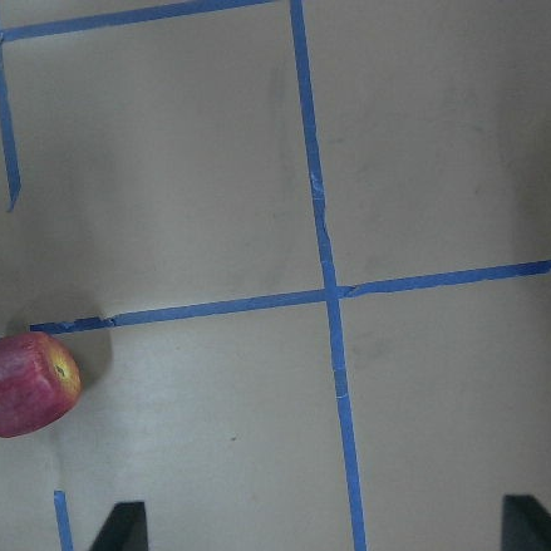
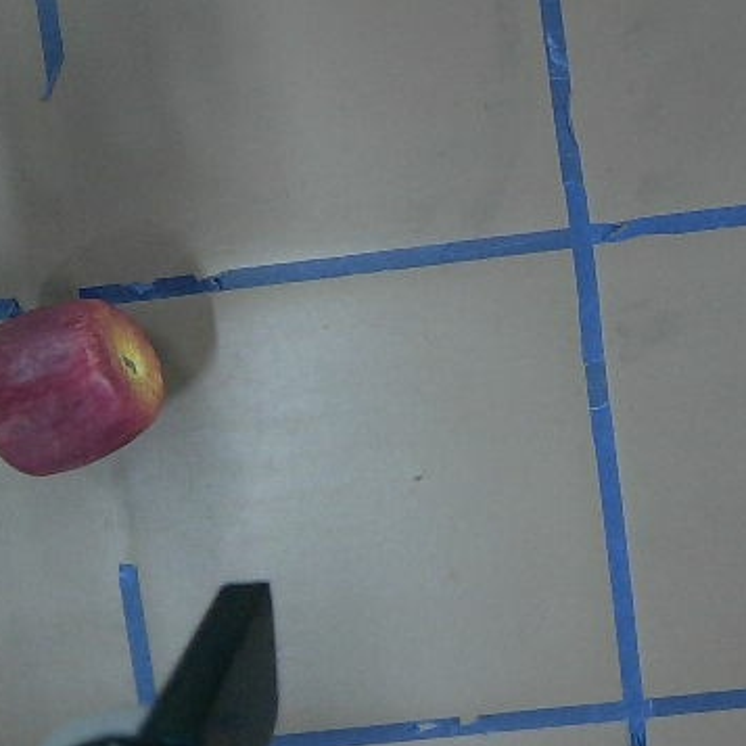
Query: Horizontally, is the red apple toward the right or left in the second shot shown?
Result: left
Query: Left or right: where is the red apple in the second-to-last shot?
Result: left
